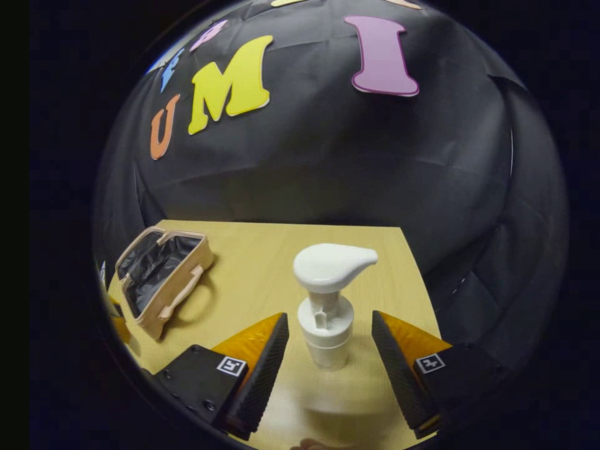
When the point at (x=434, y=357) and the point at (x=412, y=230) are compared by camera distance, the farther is the point at (x=412, y=230).
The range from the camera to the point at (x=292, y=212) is twenty-five inches.
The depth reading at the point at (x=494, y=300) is seventeen inches.
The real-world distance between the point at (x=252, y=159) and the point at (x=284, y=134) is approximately five inches.
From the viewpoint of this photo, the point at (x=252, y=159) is twenty-three inches away.
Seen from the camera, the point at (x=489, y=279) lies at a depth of nineteen inches.
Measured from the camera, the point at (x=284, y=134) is twenty inches away.
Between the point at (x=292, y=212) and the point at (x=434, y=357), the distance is twenty-three inches.
